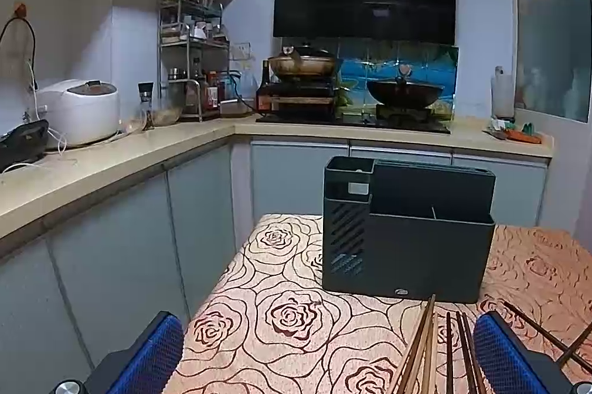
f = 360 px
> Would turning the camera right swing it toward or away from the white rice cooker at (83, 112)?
Away from
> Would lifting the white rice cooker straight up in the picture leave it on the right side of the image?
No
